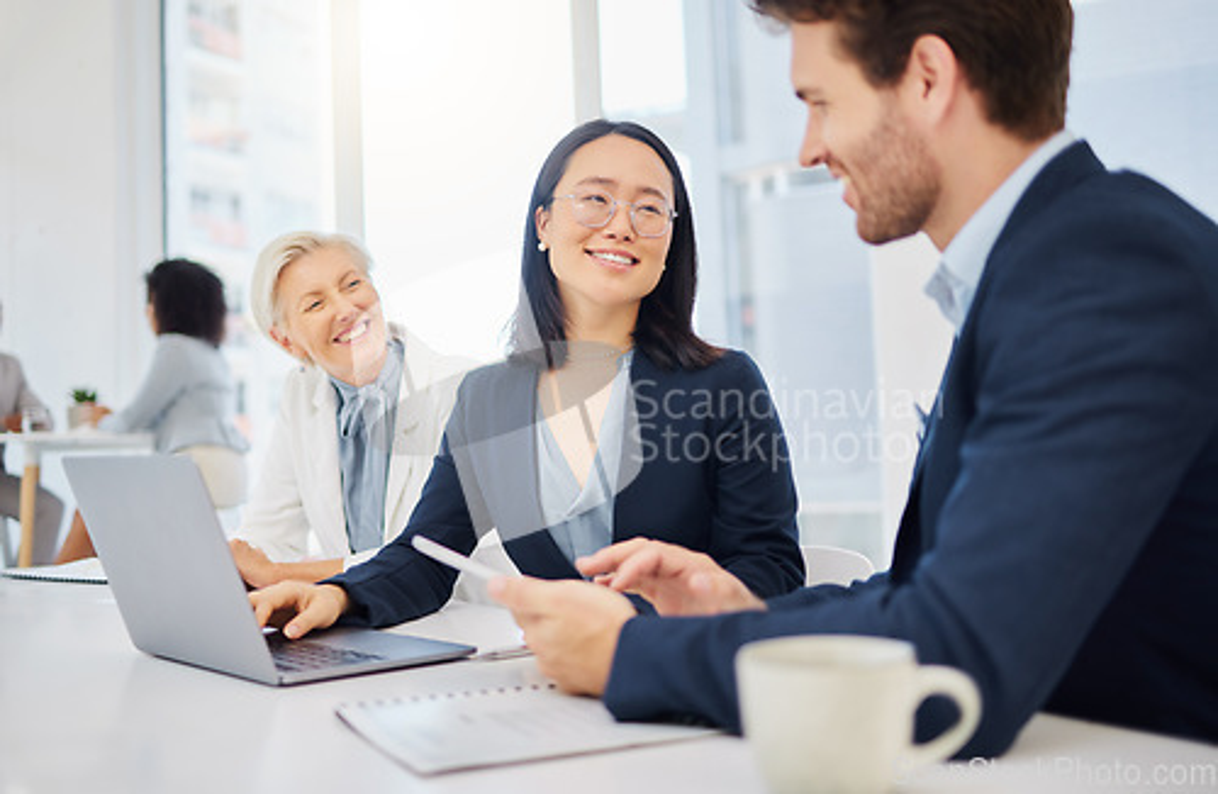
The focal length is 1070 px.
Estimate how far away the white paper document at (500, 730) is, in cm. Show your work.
Endpoints: (336, 708), (712, 735)
Actual span ~ 25.7 cm
Span in the image = sqrt((712 - 336)**2 + (735 - 708)**2) = 377 px
Depth = focal length * actual span / span in the image = 1070 * 25.7 / 377 = 72.9 cm
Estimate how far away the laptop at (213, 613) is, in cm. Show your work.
Endpoints: (68, 458), (391, 670)
Actual span ~ 36.2 cm
Span in the image = sqrt((391 - 68)**2 + (670 - 458)**2) = 386 px
Depth = focal length * actual span / span in the image = 1070 * 36.2 / 386 = 100.3 cm
